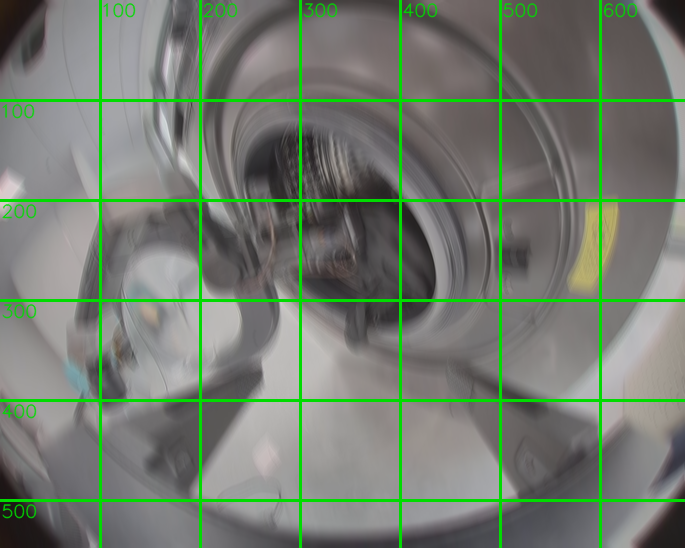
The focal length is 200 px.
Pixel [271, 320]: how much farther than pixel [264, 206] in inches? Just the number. 9
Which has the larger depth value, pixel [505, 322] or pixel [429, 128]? pixel [505, 322]
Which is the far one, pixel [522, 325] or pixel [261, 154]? pixel [261, 154]
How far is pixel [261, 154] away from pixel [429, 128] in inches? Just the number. 8
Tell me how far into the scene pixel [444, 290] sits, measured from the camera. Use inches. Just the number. 6
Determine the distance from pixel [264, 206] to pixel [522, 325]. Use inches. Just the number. 10
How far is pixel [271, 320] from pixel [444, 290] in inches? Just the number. 15
